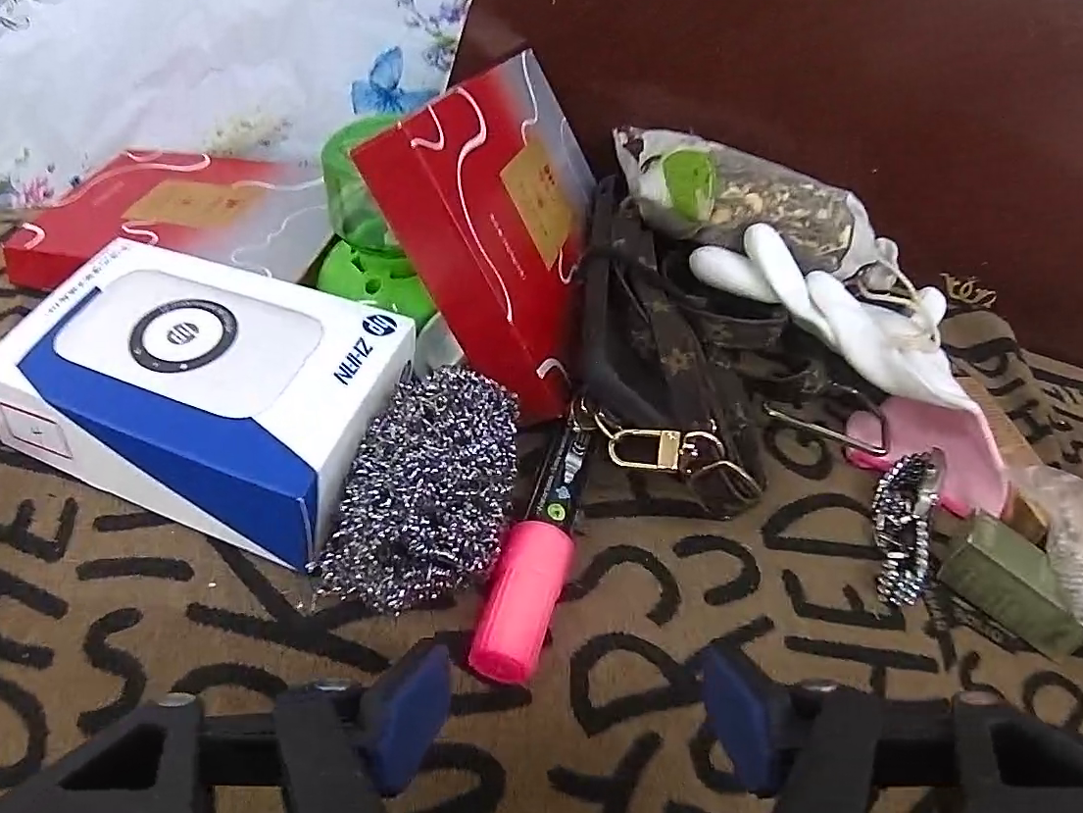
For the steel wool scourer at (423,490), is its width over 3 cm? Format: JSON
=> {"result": true}
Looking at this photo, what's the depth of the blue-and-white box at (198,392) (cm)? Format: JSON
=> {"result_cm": 17.0}
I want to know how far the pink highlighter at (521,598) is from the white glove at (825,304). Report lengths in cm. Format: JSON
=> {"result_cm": 17.0}
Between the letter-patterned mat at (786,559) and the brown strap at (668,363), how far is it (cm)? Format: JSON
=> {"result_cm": 7.5}
